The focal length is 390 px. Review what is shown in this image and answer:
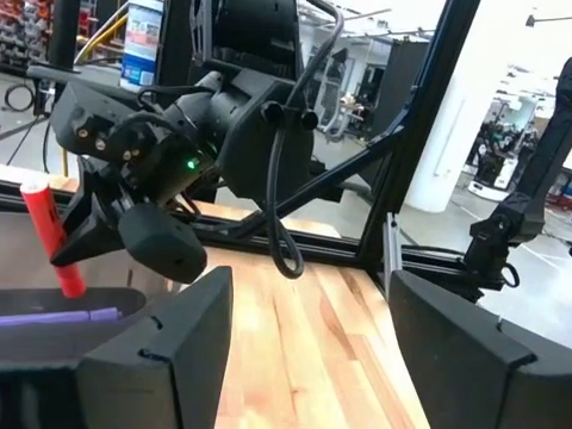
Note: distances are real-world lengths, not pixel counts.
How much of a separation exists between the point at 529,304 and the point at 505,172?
2.40 meters

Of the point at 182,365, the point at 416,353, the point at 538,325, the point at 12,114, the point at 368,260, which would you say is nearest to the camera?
the point at 182,365

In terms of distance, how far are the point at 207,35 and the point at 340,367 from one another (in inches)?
13.21

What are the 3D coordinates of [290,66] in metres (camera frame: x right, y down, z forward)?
(0.003, -0.112, 0.291)

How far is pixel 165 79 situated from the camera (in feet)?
1.61

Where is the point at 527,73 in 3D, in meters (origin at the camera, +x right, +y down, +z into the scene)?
(2.606, -1.526, 4.177)

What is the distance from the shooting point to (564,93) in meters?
0.60

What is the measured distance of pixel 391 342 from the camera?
471 millimetres

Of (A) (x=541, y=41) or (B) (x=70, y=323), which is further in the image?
(A) (x=541, y=41)

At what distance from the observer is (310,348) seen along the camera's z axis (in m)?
0.42

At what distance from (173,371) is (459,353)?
52 mm

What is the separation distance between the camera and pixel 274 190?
241 millimetres

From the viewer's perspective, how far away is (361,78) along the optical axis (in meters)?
4.27

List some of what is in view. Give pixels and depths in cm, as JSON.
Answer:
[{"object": "purple marker", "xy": [39, 317], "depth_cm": 29.9}]

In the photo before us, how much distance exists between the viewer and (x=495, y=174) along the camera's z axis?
4753 mm

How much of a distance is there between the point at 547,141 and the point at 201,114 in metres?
0.60

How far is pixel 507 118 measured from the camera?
4547mm

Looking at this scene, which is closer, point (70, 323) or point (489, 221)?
point (70, 323)
